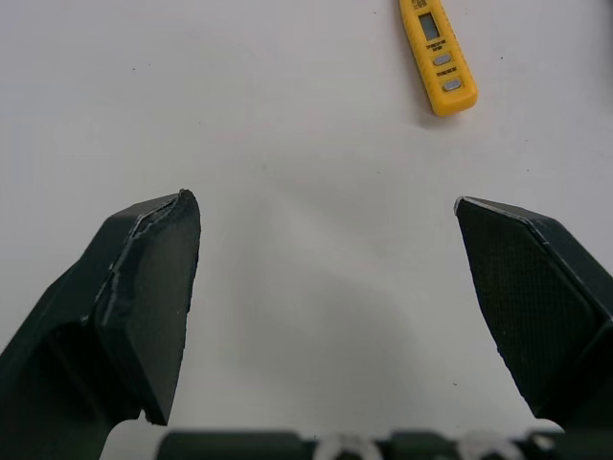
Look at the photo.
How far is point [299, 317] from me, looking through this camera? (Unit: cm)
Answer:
Estimated at 12.7 cm.
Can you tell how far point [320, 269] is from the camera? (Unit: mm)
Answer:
Close to 136 mm.
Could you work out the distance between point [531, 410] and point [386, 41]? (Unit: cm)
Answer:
Estimated: 17.0 cm.
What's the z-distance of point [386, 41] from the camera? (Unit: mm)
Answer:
184 mm.
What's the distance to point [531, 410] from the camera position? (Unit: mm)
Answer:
About 69 mm from the camera.
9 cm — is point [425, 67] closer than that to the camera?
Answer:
No.
